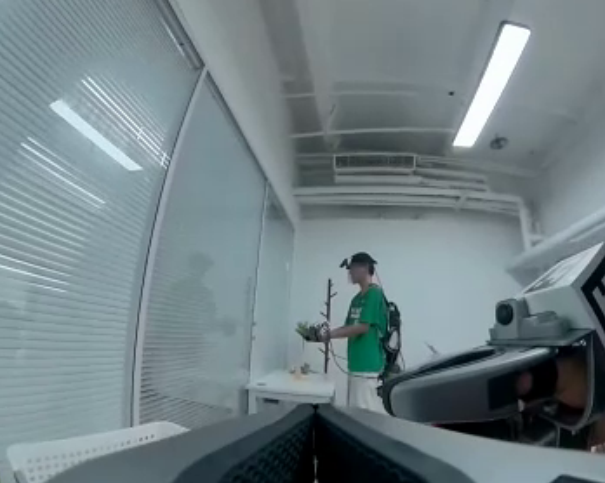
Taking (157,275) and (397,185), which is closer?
(157,275)

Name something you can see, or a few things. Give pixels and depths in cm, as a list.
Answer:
- green shirt (364, 330): 173.0 cm
- small white table (287, 390): 153.0 cm

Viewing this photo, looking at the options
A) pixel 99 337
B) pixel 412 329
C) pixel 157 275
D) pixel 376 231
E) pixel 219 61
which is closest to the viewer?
pixel 99 337

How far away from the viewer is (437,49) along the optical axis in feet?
5.979

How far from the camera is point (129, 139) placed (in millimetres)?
795

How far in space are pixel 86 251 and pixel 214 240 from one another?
2.375ft

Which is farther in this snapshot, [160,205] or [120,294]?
[160,205]

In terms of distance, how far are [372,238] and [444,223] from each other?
3.119 feet

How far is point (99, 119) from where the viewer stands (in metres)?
0.667

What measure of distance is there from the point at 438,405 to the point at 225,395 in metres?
1.508

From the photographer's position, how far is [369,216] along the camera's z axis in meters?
3.236

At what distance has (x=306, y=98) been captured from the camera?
2.567 m

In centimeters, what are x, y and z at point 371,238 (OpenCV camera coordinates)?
(82.9, -4.0, 311.7)

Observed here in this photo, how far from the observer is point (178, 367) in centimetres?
96.2

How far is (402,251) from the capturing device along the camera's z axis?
300.8 centimetres

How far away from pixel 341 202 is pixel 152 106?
2.359m

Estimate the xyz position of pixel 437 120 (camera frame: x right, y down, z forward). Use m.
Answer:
(1.412, -1.324, 2.531)

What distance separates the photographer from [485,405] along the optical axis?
0.112m
